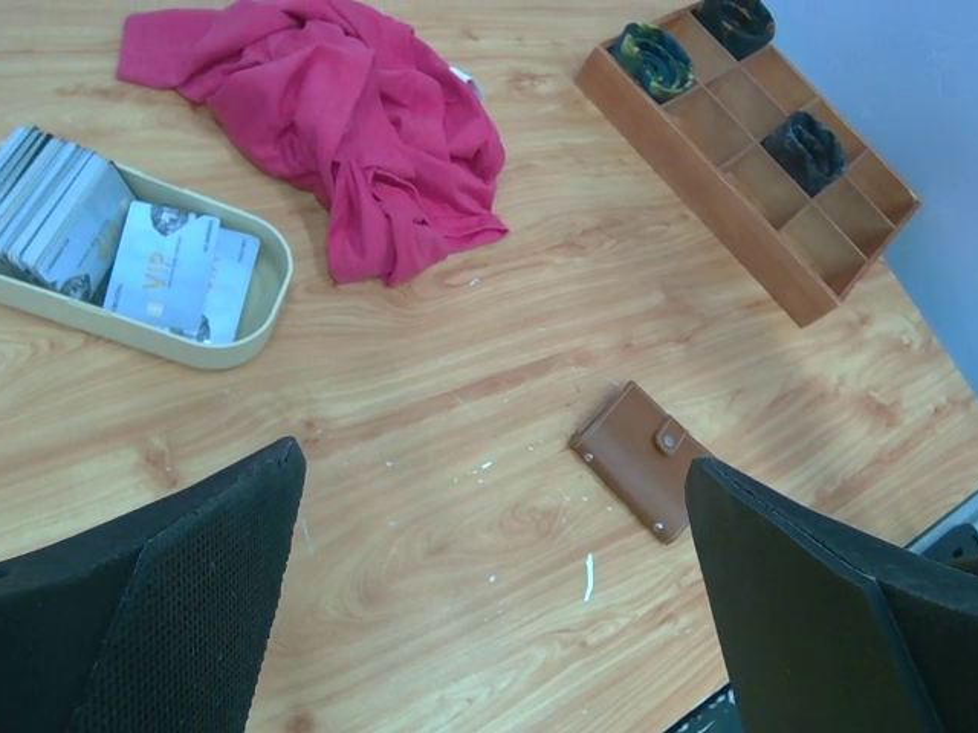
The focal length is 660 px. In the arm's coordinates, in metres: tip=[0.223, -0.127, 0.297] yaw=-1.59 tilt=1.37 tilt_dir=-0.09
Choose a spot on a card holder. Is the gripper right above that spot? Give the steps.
Card holder: pixel (634, 443)
Where the gripper would land: (323, 613)
Gap right in the image ≈ 0.210 m
Gap up in the image ≈ 0.134 m
Image right, in the arm's axes = (cos(yaw), sin(yaw)) = (cos(-1.59), sin(-1.59)) = (-0.019, -1.000)
Image up, in the arm's axes = (-sin(yaw), cos(yaw)) = (1.000, -0.019)
Move = gap right × image right + gap up × image up = 0.210 × (-0.019, -1.000) + 0.134 × (1.000, -0.019) = (0.130, -0.213) m
New position = tip + move = (0.223, -0.127) + (0.130, -0.213) = (0.353, -0.340) m
Length of the move = √(0.130² + (-0.213)²) = 0.250 m
Lined up (within 0.02 m)? 0.250 ≥ 0.02, so no
